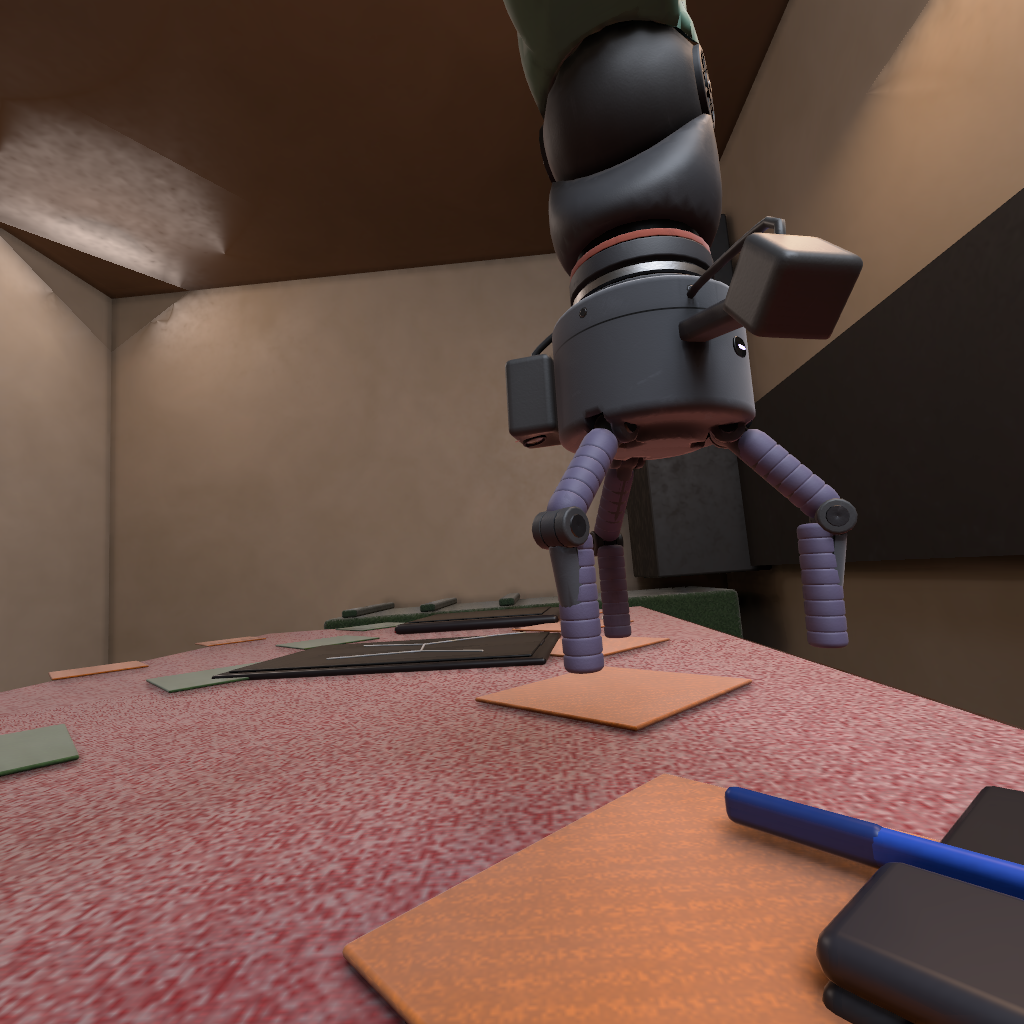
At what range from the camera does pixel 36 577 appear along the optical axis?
2.32 m

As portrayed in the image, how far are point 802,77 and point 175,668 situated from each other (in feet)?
7.05

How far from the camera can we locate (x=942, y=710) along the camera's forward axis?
353 mm

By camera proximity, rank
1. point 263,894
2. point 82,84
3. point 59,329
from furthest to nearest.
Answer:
point 59,329 → point 82,84 → point 263,894

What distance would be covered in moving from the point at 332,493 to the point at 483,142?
164.4 centimetres

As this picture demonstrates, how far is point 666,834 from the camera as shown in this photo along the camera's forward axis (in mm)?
209

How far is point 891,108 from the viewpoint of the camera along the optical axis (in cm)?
121.7

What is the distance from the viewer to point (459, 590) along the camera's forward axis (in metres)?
2.61

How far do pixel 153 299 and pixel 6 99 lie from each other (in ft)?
3.92

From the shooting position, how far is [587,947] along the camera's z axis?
14.9 cm

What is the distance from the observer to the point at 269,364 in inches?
109.92

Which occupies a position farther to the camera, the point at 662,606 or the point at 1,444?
the point at 1,444

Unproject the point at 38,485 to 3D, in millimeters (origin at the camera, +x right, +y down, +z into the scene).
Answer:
(-2052, -115, 2365)

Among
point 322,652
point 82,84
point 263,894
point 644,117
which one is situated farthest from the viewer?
point 82,84

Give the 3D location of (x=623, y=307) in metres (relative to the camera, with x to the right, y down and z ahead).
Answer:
(0.043, -0.078, 0.208)

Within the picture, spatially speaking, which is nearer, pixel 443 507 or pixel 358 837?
pixel 358 837

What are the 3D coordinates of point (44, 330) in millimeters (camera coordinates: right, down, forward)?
(-2105, -817, 2458)

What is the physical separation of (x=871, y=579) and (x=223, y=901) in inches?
63.88

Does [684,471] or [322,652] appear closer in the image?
[322,652]

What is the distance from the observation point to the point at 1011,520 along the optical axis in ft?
2.93

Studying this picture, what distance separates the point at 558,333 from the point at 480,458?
245.6 cm

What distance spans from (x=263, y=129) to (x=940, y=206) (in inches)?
80.36

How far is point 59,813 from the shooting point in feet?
0.96
